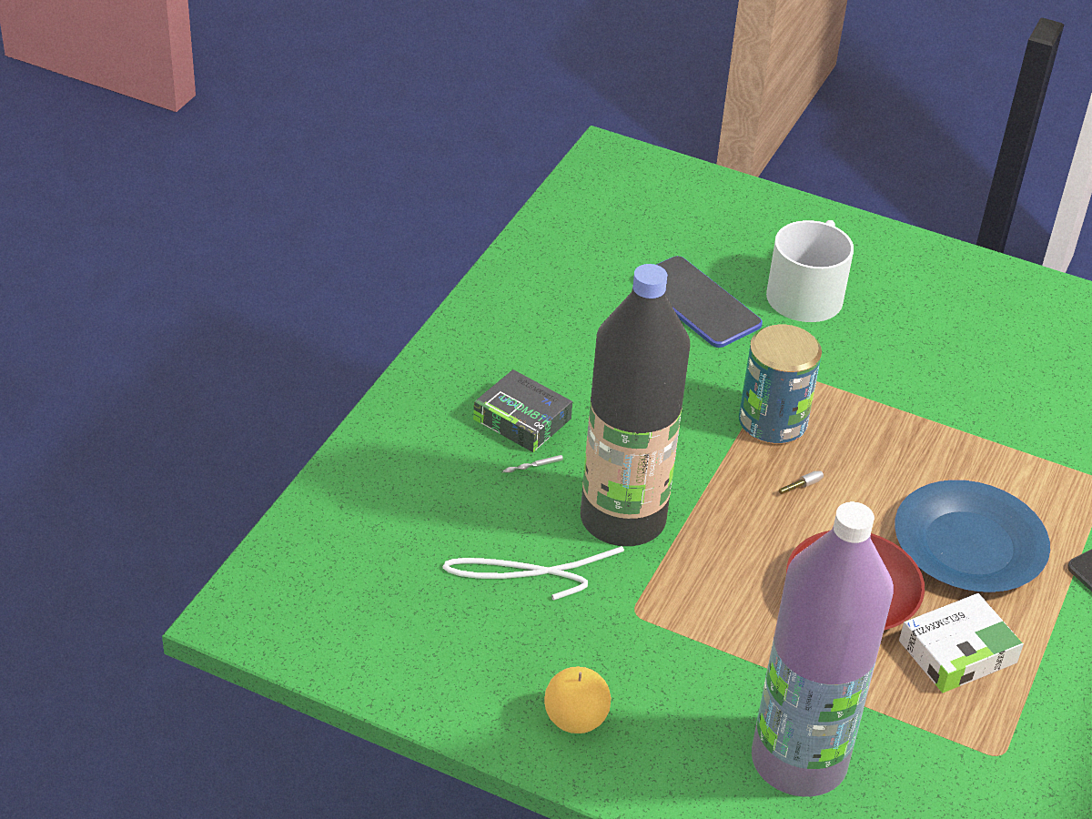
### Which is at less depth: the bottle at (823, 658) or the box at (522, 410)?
bottle

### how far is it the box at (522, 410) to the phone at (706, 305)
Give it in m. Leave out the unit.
0.30

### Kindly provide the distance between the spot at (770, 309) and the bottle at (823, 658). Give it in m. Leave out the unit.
0.70

